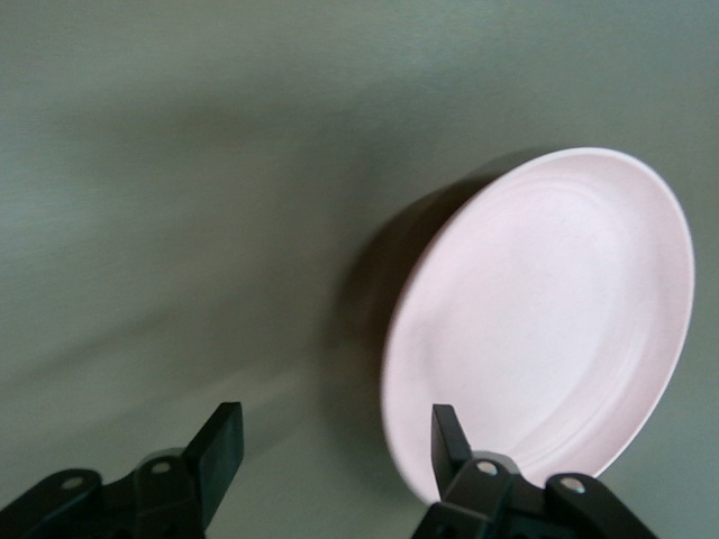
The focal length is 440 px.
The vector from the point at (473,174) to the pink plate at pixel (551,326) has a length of 10.0 cm.
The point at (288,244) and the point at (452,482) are 11.0 cm apart.
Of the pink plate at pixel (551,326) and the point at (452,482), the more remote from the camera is the pink plate at pixel (551,326).
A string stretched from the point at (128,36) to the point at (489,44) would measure 14.7 cm.
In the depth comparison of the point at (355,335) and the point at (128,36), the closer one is the point at (128,36).
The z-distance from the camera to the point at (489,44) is 19.6 cm.
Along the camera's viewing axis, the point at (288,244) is 18.1 cm out.
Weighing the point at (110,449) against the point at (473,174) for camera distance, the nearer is the point at (110,449).
